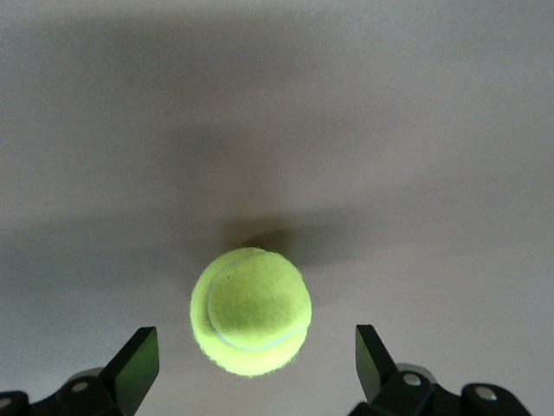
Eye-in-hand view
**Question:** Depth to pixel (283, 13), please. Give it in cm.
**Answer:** 14.7 cm

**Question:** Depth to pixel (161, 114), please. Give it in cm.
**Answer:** 16.5 cm

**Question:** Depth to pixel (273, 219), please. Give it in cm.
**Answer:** 19.8 cm

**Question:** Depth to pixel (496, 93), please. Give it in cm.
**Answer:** 16.8 cm

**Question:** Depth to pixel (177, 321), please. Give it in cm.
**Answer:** 23.4 cm

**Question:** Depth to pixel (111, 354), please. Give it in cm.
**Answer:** 24.5 cm

